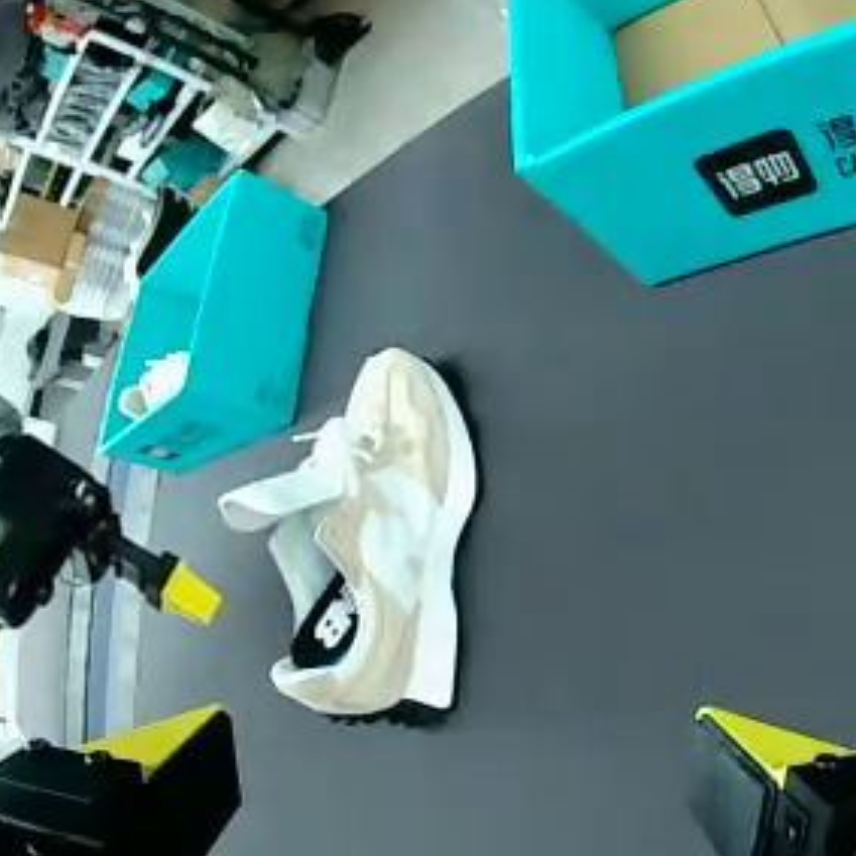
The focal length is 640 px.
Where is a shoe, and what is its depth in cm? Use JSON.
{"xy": [367, 521], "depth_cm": 42.4}
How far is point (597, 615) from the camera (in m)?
0.379
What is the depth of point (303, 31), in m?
2.895
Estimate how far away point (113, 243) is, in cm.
248.3
